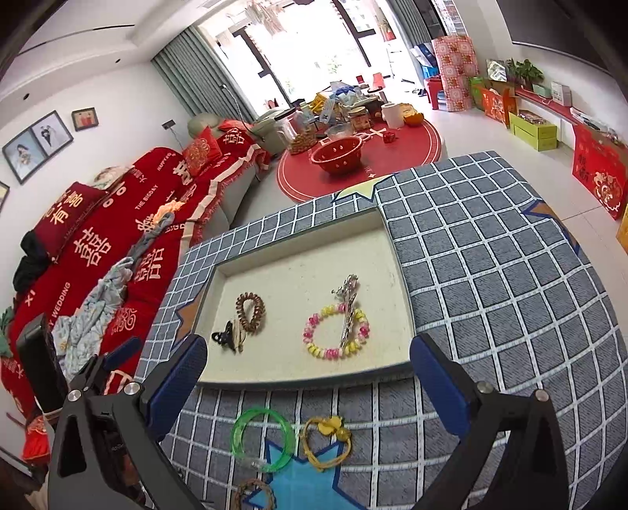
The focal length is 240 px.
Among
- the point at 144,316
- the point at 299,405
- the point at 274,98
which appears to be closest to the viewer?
the point at 299,405

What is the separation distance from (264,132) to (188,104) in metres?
1.61

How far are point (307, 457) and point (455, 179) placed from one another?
16.68 inches

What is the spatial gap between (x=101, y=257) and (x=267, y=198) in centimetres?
135.6

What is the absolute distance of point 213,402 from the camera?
0.856 feet

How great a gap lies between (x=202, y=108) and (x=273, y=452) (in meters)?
3.67

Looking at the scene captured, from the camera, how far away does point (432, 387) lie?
0.254 feet

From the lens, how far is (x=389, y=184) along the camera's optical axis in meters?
0.38

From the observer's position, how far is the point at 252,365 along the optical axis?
271mm

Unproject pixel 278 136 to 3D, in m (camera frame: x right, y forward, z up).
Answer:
(-0.291, 2.193, 1.339)

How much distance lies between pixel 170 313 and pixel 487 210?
59.2cm

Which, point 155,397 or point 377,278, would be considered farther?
point 377,278

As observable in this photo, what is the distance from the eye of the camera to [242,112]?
2.69 meters

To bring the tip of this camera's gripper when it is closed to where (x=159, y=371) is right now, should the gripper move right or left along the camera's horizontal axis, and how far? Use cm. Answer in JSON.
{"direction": "left", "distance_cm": 5.7}

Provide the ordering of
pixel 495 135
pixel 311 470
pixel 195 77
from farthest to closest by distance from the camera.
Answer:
pixel 195 77 > pixel 495 135 > pixel 311 470

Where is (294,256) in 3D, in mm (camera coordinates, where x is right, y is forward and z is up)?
(-20, 366, 18)

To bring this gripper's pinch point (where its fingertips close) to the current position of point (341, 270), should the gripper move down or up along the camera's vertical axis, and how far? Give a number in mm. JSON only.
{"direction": "up", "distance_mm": 33}

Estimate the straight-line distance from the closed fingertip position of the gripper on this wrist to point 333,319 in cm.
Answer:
13.8

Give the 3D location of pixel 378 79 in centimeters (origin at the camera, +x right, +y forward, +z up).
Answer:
(122.5, 306.4, 324.1)

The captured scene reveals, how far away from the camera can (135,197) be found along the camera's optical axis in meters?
1.46

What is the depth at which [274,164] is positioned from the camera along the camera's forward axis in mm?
2418

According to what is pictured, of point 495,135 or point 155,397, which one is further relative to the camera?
point 495,135

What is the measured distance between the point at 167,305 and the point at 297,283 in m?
0.34

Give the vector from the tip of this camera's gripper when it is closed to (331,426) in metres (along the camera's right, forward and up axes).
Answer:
(0.021, 0.056, -0.107)

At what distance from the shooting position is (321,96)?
1.25 m

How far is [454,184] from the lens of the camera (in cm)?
31.1

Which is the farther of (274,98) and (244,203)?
(274,98)
